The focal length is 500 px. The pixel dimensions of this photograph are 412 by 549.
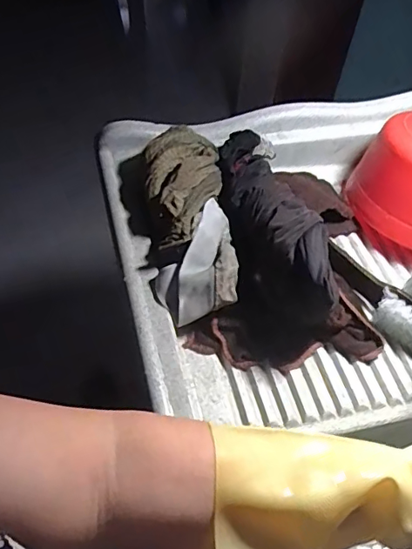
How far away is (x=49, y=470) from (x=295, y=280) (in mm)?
274

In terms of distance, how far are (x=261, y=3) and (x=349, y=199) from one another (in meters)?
1.027

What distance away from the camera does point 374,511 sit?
13.41 inches

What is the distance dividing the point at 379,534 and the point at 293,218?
26.3cm

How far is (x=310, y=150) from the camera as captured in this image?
0.646 meters

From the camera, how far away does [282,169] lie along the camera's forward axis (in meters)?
0.665

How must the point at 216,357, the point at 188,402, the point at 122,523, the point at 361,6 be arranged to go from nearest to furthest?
the point at 122,523, the point at 188,402, the point at 216,357, the point at 361,6

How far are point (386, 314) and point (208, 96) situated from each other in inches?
57.15

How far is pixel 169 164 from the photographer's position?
53.8 centimetres

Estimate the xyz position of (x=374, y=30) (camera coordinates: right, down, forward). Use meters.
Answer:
(0.451, -0.654, 1.357)

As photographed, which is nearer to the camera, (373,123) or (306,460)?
(306,460)

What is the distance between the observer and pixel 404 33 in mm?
1408

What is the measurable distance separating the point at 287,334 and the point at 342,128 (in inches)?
12.58

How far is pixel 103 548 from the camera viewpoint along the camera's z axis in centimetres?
31.5

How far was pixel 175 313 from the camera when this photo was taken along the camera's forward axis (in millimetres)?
472

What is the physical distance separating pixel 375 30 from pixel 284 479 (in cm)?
135.9

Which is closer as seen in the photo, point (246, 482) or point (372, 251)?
point (246, 482)

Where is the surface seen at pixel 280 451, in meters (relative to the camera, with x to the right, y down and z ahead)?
(0.050, 0.121, 0.341)

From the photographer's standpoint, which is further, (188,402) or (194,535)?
(188,402)

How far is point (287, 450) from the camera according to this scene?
34.3 cm

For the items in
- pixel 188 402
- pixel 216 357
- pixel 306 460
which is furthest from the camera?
pixel 216 357

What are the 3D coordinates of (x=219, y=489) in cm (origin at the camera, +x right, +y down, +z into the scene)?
(0.9, 13.8, 32.0)

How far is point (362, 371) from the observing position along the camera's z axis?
49.9cm
